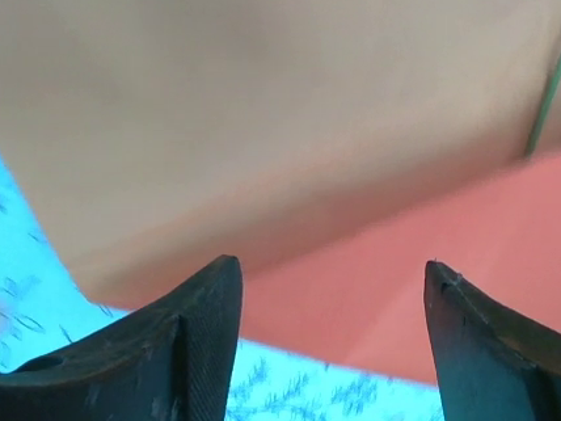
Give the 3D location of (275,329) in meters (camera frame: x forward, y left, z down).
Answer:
(0.242, 0.002, 0.056)

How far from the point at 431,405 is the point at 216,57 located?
0.744 ft

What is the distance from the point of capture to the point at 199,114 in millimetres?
207

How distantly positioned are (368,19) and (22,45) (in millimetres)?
136

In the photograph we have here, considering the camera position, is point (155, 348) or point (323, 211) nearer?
point (155, 348)

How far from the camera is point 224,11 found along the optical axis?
0.201 m

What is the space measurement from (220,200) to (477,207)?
138 mm

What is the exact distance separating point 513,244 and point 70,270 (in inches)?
8.82

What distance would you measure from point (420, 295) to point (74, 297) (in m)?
0.167

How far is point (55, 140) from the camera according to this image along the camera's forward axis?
7.53 inches

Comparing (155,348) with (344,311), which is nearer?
(155,348)

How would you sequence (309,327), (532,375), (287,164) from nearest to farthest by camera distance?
(532,375), (287,164), (309,327)

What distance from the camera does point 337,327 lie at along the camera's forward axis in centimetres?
25.5

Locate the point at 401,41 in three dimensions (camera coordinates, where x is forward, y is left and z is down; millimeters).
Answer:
(231, -56, -78)

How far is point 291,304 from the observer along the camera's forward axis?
0.242m

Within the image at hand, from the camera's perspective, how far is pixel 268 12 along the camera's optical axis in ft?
0.679

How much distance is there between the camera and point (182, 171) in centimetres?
21.0

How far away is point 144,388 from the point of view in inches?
3.15

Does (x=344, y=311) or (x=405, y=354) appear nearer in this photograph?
(x=344, y=311)

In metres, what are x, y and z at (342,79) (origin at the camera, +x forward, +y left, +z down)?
(0.225, -0.028, -0.058)

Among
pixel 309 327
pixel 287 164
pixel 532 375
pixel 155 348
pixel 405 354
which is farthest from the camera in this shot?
pixel 405 354

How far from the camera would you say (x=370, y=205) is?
246mm

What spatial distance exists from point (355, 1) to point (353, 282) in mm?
130
